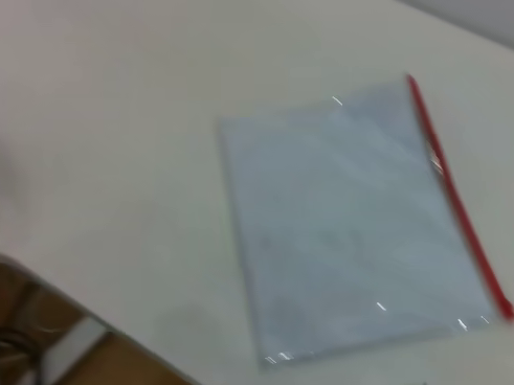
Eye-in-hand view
the bag at column 342, row 220 measured width	9.2 inches
real distance the table at column 113, row 126 to the bag at column 342, row 220	11.0 inches
